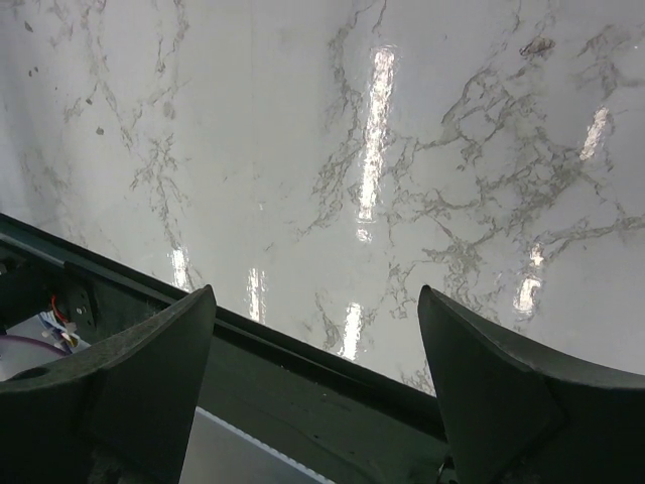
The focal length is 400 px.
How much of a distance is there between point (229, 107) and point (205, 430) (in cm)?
37.0

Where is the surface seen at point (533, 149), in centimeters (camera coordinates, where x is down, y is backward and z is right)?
(-4.6, -19.4, 10.6)

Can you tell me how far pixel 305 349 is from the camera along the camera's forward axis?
0.33 metres

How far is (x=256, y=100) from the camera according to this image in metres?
0.26

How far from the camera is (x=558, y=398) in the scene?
6.3cm

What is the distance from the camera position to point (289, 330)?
329 mm

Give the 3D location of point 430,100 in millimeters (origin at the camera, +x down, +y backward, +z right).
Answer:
(-76, -208, 58)

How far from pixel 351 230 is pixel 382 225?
2.3 cm

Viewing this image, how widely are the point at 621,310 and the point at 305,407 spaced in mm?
255

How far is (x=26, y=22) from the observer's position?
336 mm

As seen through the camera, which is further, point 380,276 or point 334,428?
point 334,428

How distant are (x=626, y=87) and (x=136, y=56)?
30.6 centimetres

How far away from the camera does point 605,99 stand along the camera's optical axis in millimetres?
173

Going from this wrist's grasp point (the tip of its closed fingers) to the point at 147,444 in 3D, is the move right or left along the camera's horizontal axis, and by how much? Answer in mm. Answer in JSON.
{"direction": "left", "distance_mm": 39}

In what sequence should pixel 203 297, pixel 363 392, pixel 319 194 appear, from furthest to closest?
pixel 363 392
pixel 319 194
pixel 203 297

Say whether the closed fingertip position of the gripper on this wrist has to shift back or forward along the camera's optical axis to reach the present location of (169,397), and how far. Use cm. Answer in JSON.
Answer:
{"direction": "back", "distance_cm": 4.4}

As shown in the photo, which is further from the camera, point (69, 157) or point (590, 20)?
point (69, 157)

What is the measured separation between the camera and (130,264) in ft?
1.33

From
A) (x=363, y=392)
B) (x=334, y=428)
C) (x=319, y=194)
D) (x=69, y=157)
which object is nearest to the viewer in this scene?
(x=319, y=194)

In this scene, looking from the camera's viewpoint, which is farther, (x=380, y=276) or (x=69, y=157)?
(x=69, y=157)

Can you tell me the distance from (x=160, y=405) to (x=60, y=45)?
355 mm

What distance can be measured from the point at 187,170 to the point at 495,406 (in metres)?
0.28

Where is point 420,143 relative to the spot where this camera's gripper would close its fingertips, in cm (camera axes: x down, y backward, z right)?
(-7.6, -7.0, 5.8)

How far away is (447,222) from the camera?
0.23m

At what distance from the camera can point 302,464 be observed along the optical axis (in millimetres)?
388

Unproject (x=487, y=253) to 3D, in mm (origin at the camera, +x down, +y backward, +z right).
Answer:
(6, -226, 96)

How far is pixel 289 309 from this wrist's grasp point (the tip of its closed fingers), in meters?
0.17
